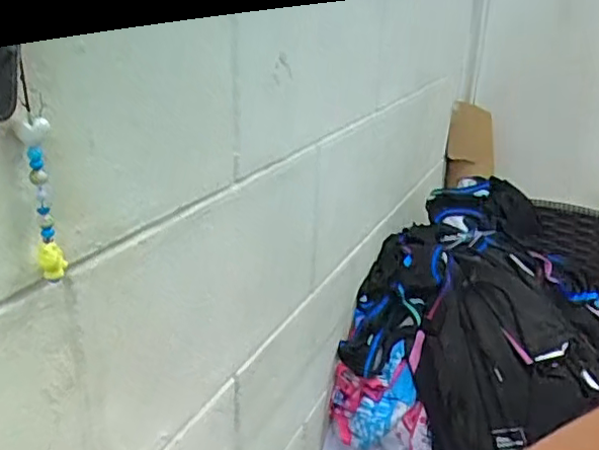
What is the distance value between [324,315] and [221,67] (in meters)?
0.463

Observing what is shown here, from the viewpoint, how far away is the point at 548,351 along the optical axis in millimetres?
911

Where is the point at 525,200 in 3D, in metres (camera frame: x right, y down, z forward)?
(0.436, -0.048, 1.187)

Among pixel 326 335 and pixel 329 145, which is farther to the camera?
pixel 329 145

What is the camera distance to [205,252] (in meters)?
0.548

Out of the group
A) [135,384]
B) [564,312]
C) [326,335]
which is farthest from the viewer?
[564,312]

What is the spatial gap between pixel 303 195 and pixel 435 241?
0.438m

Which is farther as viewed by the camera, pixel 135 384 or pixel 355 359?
pixel 355 359

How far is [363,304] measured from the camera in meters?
1.008

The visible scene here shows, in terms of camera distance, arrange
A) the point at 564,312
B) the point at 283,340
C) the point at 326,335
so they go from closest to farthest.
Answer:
the point at 283,340
the point at 326,335
the point at 564,312

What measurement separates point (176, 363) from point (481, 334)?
0.533m

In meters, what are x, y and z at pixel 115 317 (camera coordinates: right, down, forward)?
(-0.132, 0.066, 0.441)

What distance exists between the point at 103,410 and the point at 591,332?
89.7 centimetres

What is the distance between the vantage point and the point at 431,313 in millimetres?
962

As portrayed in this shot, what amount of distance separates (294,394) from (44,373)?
1.609ft

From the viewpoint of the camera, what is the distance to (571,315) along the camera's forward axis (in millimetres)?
1069

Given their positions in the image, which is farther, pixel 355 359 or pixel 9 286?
pixel 355 359

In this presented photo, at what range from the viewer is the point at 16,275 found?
353mm

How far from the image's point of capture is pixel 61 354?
397 millimetres

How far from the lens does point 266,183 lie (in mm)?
645

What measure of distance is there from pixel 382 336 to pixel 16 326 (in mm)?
671

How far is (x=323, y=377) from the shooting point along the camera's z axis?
0.930 meters

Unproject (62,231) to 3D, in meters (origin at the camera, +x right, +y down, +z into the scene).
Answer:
(-0.147, 0.004, 0.380)
